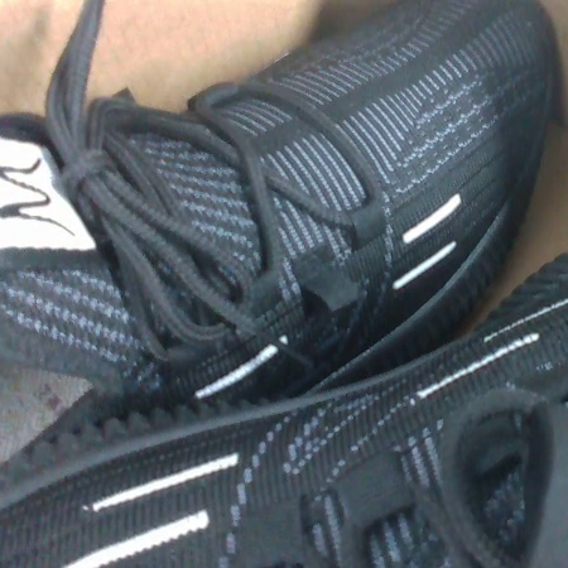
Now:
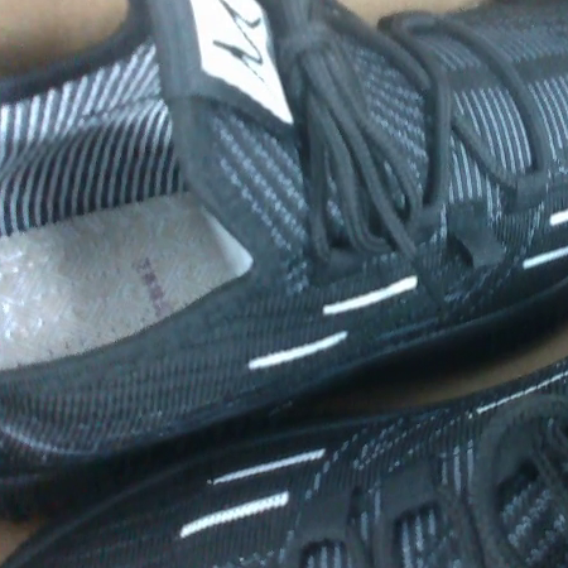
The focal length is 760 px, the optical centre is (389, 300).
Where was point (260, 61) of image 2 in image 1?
[46, 200]
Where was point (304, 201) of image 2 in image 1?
[128, 314]
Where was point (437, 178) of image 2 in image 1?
[268, 243]
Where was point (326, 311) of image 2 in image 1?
[199, 395]
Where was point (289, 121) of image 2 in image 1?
[91, 247]
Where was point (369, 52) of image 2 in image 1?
[173, 142]
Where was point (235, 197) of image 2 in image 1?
[44, 341]
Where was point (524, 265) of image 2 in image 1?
[395, 287]
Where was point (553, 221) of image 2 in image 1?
[407, 239]
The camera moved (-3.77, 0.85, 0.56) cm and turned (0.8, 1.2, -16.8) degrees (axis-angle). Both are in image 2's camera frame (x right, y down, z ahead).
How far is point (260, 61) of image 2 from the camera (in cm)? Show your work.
In image 1: (46, 200)
Lens distortion: small
Without the rotation = (46, 200) rotated by (-0.8, -1.2, 16.8) degrees = (70, 112)
Parallax in x = 70 - 260 = -190 px
Pixels from centre = 70 - 389 = -319 px
Depth = (focal length * move right - pixels from centre * move ahead) / parallax = (760 * (-3.77) - (-319) * 0.56) / (-190) = (-2865.2 - (-178.64)) / (-190) = -2686.56 / (-190) = 14.1 cm
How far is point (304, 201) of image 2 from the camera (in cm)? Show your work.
In image 1: (128, 314)
Lens distortion: small
Without the rotation = (128, 314) rotated by (-0.8, -1.2, 16.8) degrees = (116, 246)
Parallax in x = 116 - 304 = -188 px
Pixels from centre = 116 - 389 = -273 px
Depth = (focal length * move right - pixels from centre * move ahead) / parallax = (760 * (-3.77) - (-273) * 0.56) / (-188) = (-2865.2 - (-152.88)) / (-188) = -2712.32 / (-188) = 14.4 cm
